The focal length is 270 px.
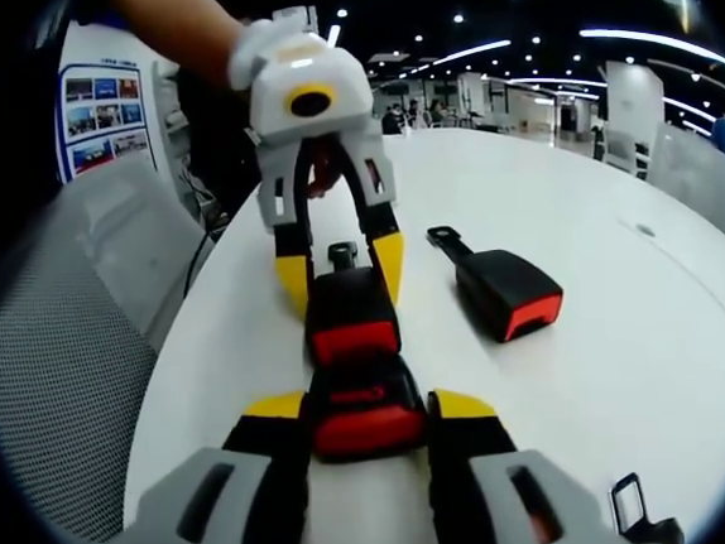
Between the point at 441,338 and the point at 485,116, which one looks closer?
the point at 441,338

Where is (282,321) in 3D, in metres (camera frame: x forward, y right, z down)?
(0.189, -0.059, 0.036)

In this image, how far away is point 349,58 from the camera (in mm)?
113

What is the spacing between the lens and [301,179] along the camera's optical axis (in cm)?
18.2

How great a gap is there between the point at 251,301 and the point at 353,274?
96 millimetres

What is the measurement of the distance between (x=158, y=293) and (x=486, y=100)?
6.566 metres

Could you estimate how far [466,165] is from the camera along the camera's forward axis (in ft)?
1.739

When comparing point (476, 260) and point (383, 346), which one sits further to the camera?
point (476, 260)

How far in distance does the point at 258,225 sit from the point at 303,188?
8.59 inches

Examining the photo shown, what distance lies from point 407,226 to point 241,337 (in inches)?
8.11

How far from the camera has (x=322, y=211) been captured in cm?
37.3

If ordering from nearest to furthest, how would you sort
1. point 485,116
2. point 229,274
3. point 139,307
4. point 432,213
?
point 139,307 < point 229,274 < point 432,213 < point 485,116

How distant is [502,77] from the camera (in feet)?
13.748

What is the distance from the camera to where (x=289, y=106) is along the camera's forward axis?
12.6 centimetres

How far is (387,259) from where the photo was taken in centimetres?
17.7

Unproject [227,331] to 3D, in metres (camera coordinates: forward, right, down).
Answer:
(0.186, -0.105, 0.046)

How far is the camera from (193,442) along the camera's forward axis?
0.349 ft

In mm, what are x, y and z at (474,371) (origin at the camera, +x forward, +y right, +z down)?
(132, 62, 55)

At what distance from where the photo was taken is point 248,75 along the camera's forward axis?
0.117 m

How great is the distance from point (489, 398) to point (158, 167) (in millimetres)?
2372

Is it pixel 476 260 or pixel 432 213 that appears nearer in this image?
pixel 476 260

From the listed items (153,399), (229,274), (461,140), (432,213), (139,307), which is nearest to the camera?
(153,399)

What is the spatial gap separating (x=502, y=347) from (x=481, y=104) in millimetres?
6429
